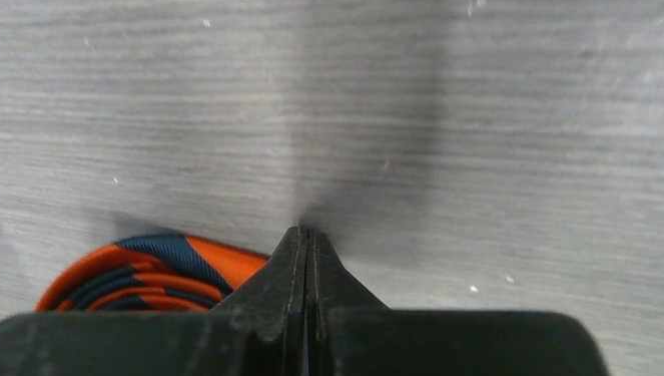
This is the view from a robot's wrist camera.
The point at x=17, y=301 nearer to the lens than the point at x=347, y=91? nope
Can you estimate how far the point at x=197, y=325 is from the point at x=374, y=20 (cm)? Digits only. 9.6
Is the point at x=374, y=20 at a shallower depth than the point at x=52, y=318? nope
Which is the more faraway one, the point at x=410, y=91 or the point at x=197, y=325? point at x=410, y=91
